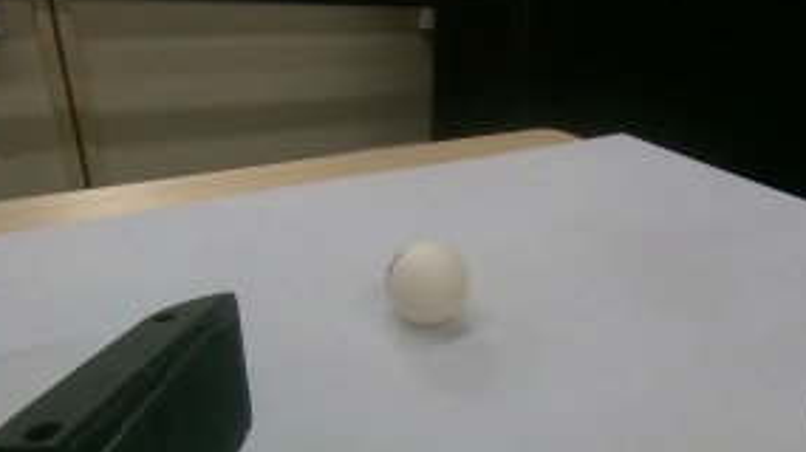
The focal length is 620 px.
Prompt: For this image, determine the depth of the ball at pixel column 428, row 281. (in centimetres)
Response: 28.1

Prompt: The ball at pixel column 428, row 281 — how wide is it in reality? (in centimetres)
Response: 3.8

